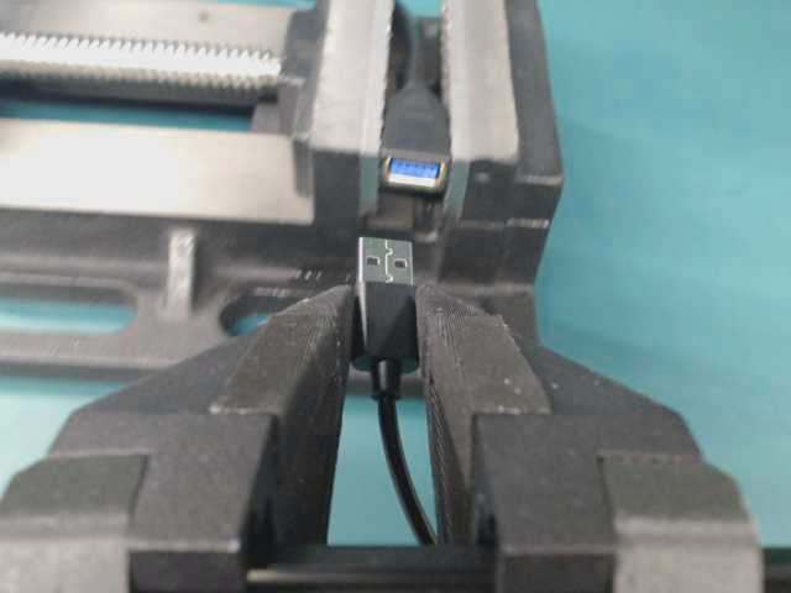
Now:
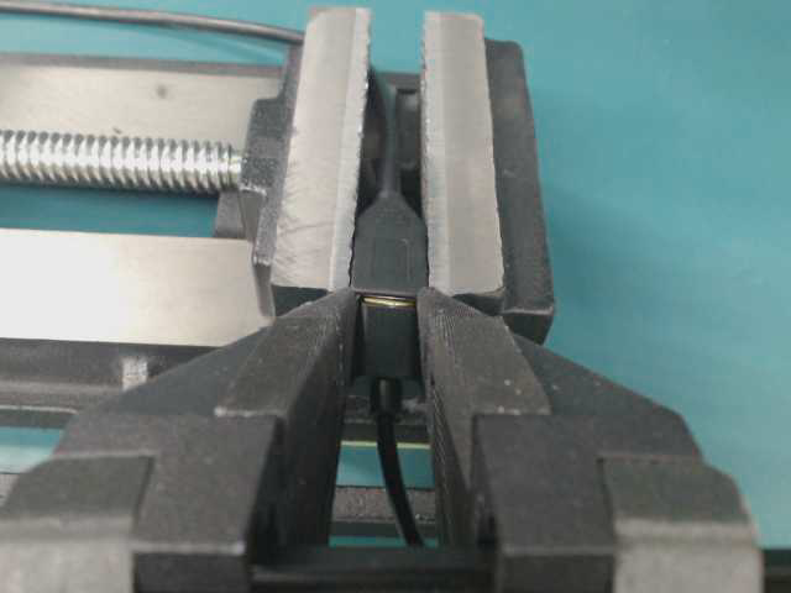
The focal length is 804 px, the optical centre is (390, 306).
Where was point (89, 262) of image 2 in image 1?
[141, 150]
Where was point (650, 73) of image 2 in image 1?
[655, 25]
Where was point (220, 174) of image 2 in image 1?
[260, 76]
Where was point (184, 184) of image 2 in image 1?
[227, 84]
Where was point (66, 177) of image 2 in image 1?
[119, 76]
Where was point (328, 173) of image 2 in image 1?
[359, 63]
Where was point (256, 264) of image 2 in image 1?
[295, 142]
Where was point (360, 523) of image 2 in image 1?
hidden
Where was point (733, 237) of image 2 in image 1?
[732, 161]
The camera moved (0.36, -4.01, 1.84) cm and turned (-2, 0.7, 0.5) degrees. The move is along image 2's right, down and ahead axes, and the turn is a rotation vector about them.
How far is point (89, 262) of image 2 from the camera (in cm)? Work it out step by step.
Same point in image 1: (141, 150)
Lens distortion: small
Without the rotation = (141, 150) rotated by (2, -0.7, -0.5) degrees = (127, 122)
Disparity in y = 122 - 262 = -140 px
Pixels from centre = 122 - 306 = -184 px
Depth = (focal length * move down - pixels from centre * move ahead) / disparity = (804 * (-4.01) - (-184) * 1.84) / (-140) = (-3224.04 - (-338.56)) / (-140) = -2885.48 / (-140) = 20.6 cm
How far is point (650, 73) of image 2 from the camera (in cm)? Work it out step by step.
Same point in image 1: (655, 25)
Lens distortion: small
Without the rotation = (655, 25) rotated by (2, -0.7, -0.5) degrees = (645, -8)
Disparity in y = -8 - 73 = -81 px
Pixels from centre = -8 - 306 = -314 px
Depth = (focal length * move down - pixels from centre * move ahead) / disparity = (804 * (-4.01) - (-314) * 1.84) / (-81) = (-3224.04 - (-577.76)) / (-81) = -2646.28 / (-81) = 32.7 cm
